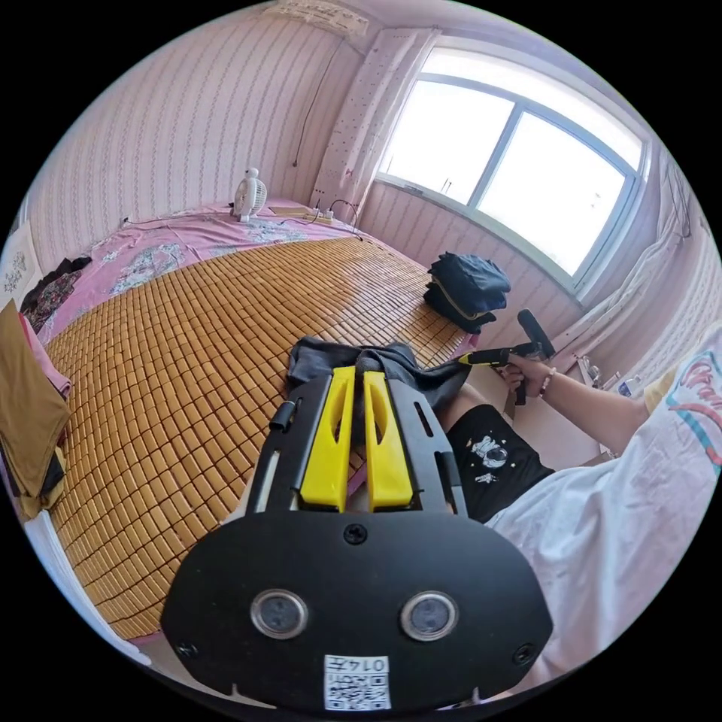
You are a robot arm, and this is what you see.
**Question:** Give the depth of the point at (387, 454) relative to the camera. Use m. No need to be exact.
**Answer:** Looks like 0.07 meters.

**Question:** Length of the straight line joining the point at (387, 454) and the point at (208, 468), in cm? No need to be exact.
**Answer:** Just about 32 centimeters.

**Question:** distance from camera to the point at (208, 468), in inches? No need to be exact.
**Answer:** The point at (208, 468) sits about 10 inches away.

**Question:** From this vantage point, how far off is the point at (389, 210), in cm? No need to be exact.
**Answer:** About 148 centimeters from the camera.

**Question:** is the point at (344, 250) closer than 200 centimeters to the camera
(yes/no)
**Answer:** yes

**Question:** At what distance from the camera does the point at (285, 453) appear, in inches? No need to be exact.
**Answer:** 3 inches.

